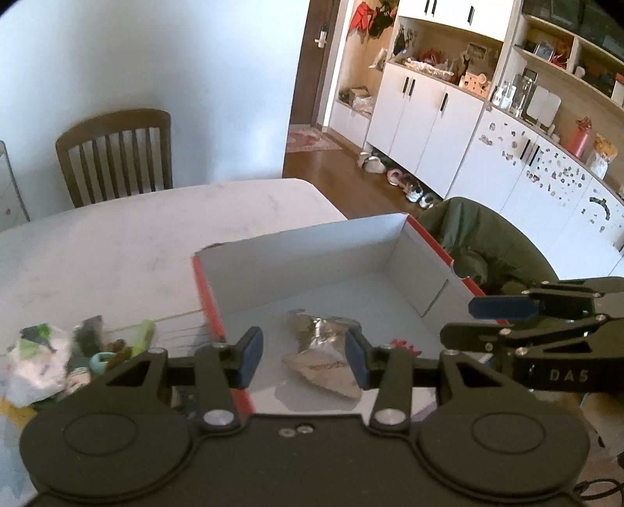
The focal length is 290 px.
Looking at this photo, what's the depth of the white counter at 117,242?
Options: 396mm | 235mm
396mm
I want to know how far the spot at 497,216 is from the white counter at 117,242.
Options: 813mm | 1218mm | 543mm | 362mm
813mm
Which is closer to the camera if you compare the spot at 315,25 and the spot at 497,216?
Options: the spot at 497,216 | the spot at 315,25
the spot at 497,216
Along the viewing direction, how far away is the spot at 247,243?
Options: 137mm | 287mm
287mm
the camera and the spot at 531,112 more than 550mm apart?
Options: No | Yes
Yes
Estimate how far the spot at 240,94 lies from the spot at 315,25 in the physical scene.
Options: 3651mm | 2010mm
2010mm
